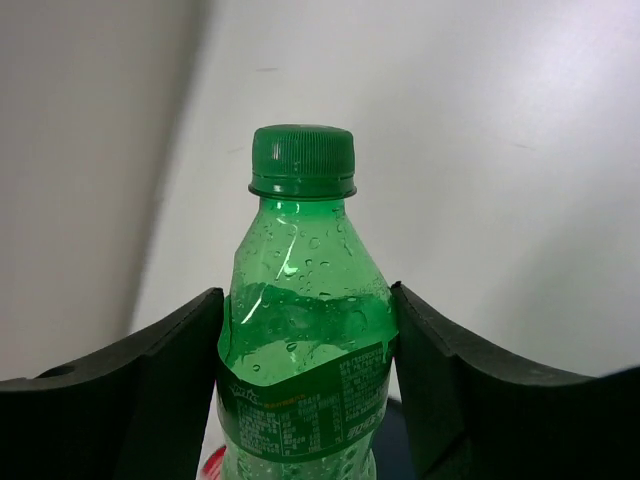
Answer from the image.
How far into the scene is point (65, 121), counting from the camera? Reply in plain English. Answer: The distance between the lens and point (65, 121) is 503 millimetres.
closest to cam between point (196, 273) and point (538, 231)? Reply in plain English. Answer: Of point (196, 273) and point (538, 231), nearest the camera position is point (538, 231).
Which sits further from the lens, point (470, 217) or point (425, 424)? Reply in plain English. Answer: Of the two, point (425, 424) and point (470, 217), the farther is point (470, 217).
